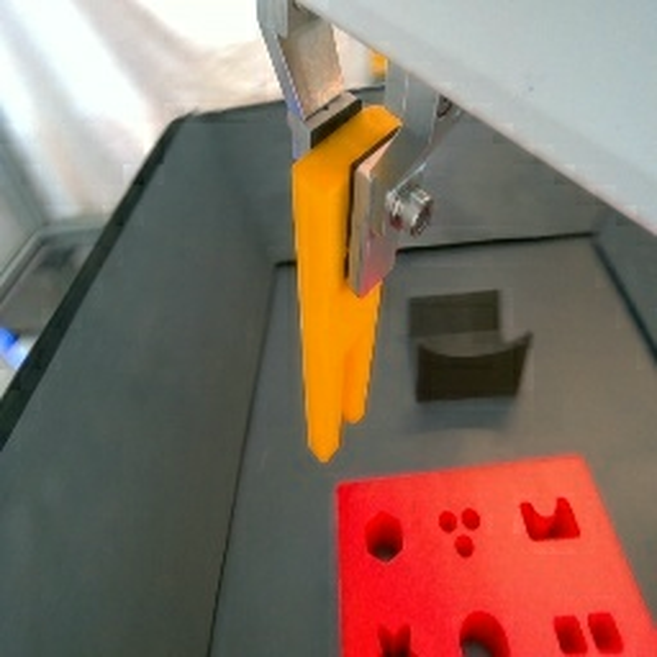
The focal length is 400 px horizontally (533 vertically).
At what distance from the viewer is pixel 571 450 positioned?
42.7 centimetres

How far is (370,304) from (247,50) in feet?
2.286

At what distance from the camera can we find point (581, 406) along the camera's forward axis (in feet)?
1.489

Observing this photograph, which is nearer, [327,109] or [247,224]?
[327,109]

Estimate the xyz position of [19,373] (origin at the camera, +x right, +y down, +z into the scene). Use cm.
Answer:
(-27.0, 2.8, 35.6)

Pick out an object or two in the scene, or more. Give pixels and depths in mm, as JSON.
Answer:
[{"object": "peg", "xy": [334, 309], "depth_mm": 153}]

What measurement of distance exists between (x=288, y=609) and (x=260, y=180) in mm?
492

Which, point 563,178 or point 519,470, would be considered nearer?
point 519,470

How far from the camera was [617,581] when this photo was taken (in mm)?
310

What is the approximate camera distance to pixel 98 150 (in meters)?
0.851

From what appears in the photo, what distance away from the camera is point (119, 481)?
1.199 feet

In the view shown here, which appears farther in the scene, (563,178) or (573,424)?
(563,178)

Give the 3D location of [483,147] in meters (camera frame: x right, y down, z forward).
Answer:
(0.257, -0.217, 0.630)

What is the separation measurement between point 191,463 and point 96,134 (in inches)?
26.42

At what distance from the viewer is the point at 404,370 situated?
51.8 centimetres

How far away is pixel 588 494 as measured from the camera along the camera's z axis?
349 mm

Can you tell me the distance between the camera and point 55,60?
0.760 metres

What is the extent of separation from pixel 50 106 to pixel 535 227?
0.928 m
